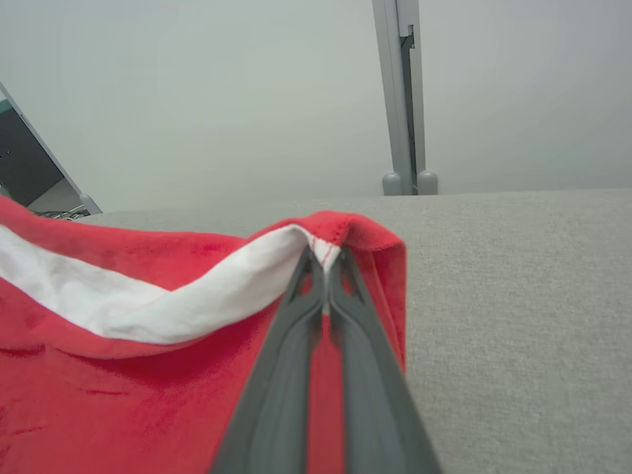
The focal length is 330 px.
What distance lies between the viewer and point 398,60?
547 millimetres

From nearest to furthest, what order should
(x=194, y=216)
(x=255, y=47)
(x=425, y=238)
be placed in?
(x=425, y=238) → (x=194, y=216) → (x=255, y=47)

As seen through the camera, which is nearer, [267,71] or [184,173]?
[267,71]

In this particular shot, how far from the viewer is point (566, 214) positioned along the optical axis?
29.9cm

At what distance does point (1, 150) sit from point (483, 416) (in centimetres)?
221.8

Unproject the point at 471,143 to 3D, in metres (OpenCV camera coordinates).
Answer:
(0.285, -0.173, 0.589)

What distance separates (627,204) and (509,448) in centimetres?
27.3

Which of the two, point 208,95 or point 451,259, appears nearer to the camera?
point 451,259

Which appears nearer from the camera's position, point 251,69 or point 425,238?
point 425,238

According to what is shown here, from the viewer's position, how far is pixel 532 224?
0.976ft

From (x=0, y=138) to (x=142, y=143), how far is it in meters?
1.35

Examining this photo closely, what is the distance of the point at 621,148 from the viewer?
0.51 metres

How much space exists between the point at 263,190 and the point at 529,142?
56.9cm

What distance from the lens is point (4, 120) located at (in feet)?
5.25

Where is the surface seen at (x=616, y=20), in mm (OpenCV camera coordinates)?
(418, -303, 416)

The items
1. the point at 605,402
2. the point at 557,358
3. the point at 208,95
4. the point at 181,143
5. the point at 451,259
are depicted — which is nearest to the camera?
the point at 605,402

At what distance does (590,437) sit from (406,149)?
558mm

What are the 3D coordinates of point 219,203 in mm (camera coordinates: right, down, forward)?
(-259, -91, 895)

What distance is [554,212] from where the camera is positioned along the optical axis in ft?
1.00

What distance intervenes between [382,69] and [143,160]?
2.156 ft

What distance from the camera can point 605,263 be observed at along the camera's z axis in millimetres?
242

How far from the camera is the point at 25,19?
706 mm

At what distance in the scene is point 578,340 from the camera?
0.20 meters
